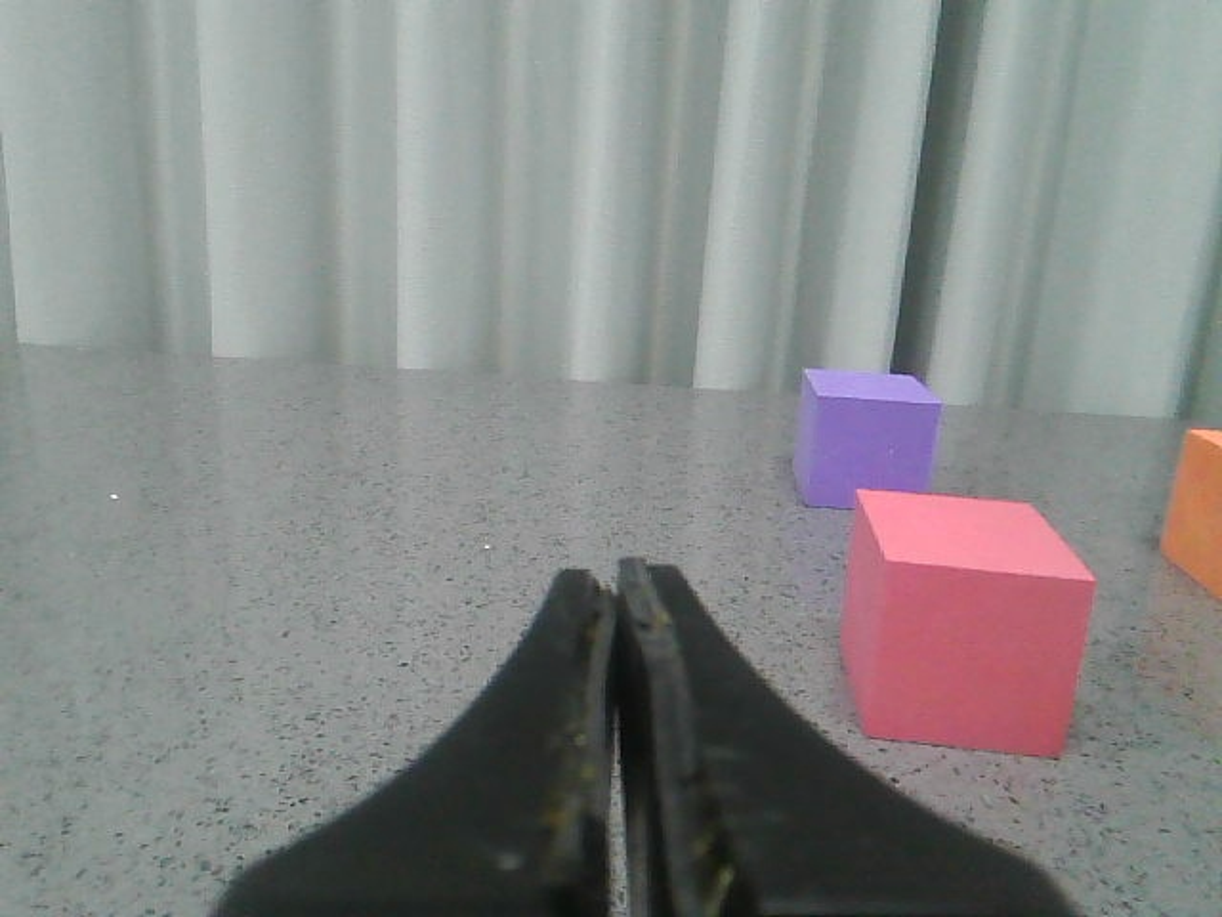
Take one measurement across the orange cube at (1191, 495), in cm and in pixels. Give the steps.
Real size ≈ 6.5 cm
Edge pixels: (1191, 430), (1191, 575)
Apparent size = 575 − 430 = 145 px
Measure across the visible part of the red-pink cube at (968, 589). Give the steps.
Real size ≈ 8.3 cm
Edge pixels: (952, 743), (979, 499)
Apparent size = √((979 − 952)² + (743 − 499)²) = 245 px
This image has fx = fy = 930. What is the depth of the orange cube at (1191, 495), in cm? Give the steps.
Distance = focal length × real size ÷ apparent size = 930 × 6.5 ÷ 145 = 41.7 cm
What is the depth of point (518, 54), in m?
0.70
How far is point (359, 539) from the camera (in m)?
0.42
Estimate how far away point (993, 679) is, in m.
0.28
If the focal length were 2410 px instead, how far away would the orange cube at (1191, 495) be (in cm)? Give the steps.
Distance = focal length × real size ÷ apparent size = 2410 × 6.5 ÷ 145 = 108.0 cm
